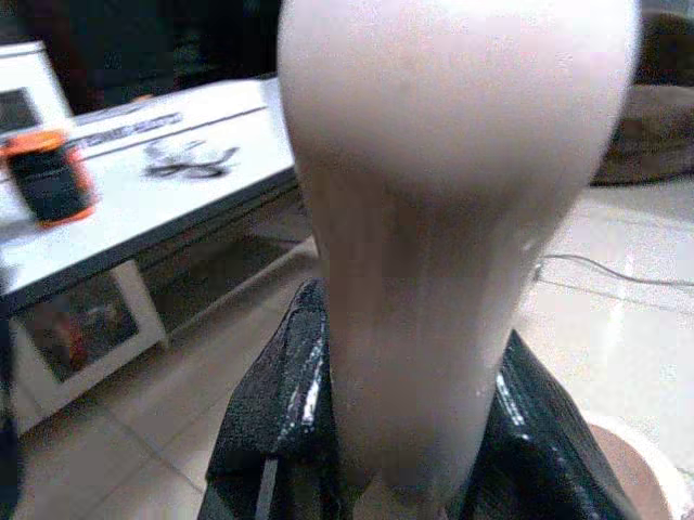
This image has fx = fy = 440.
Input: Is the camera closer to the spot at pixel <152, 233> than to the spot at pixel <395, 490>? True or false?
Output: False
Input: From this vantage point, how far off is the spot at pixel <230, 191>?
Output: 511 mm
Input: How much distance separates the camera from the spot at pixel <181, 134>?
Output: 839 mm
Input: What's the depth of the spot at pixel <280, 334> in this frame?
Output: 69 mm
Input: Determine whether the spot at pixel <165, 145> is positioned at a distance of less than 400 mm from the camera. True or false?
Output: False
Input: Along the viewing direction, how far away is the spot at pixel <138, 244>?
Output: 448 mm
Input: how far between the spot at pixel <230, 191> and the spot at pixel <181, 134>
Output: 408 mm
